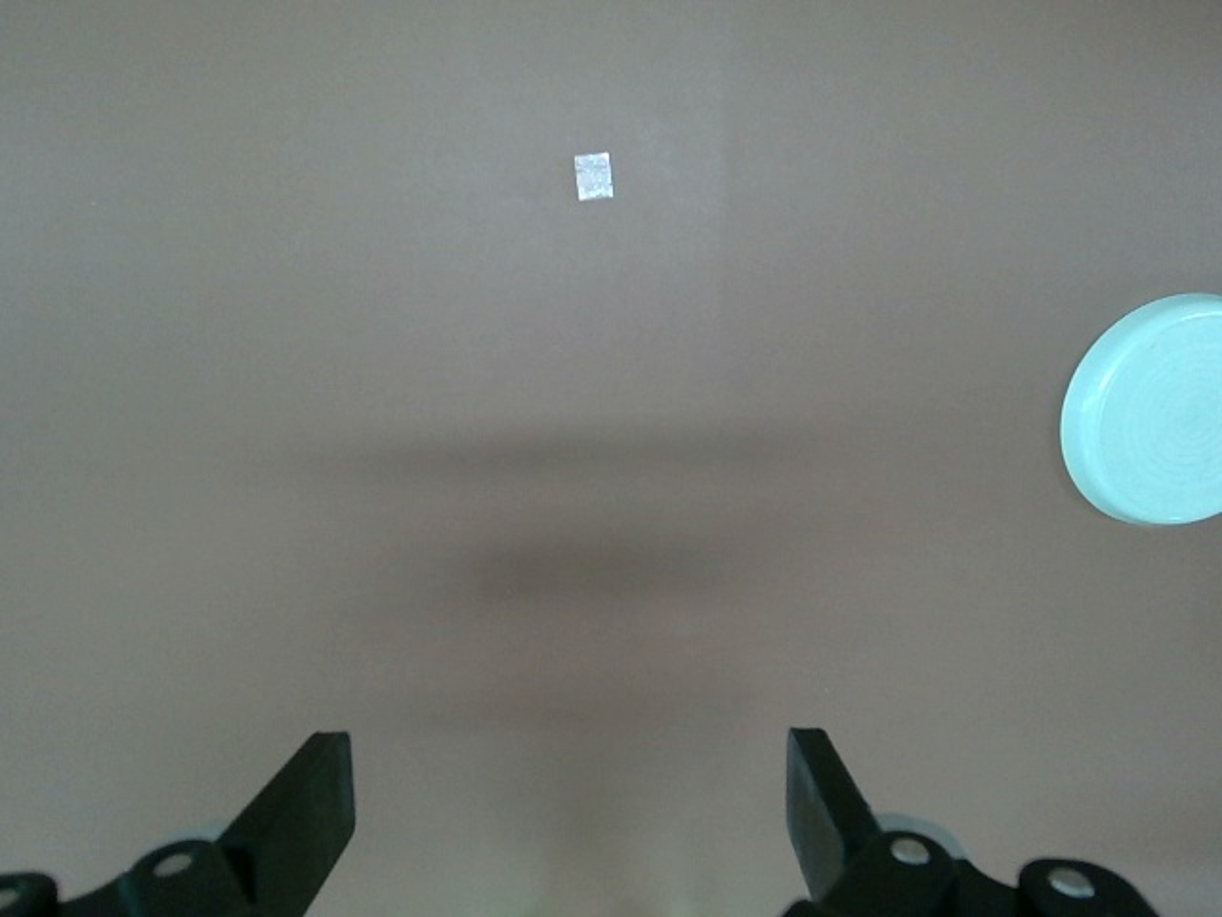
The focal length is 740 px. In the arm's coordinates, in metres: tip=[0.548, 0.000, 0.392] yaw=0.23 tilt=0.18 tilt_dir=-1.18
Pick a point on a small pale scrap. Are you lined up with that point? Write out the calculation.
Small pale scrap: pixel (592, 167)
Where the gripper would land: (587, 411)
Offset right in the image ≈ 0.008 m
Offset up in the image ≈ 0.171 m
Image right, in the arm's axes = (cos(yaw), sin(yaw)) = (cos(0.23), sin(0.23)) = (0.974, 0.228)
Image up, in the arm's axes = (-sin(yaw), cos(yaw)) = (-0.228, 0.974)
Move = offset right × image right + offset up × image up = 0.008 × (0.974, 0.228) + 0.171 × (-0.228, 0.974) = (-0.031, 0.168) m
Goal = tip + move = (0.548, 0.000) + (-0.031, 0.168) = (0.517, 0.168) m
Length of the move = √((-0.031)² + 0.168²) = 0.171 m
Lined up (within 0.02 m)? 0.171 ≥ 0.02, so no
